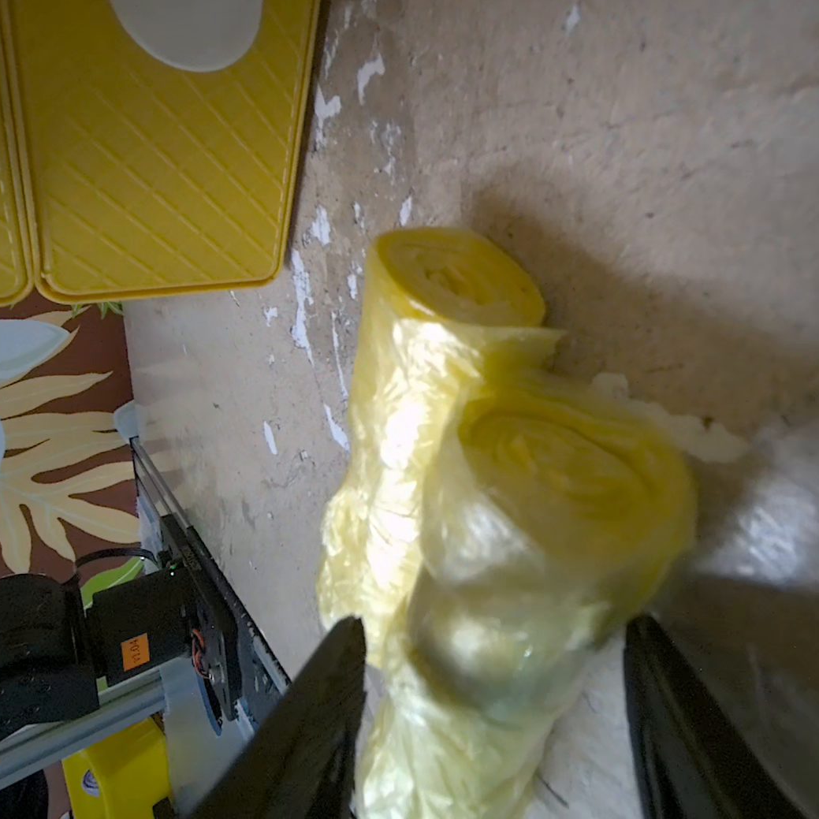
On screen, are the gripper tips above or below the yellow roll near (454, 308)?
below
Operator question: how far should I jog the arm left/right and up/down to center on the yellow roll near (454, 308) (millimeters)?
left by 7 mm and up by 52 mm
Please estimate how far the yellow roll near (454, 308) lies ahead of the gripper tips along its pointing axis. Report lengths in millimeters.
23 mm
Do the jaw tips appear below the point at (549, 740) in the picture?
no
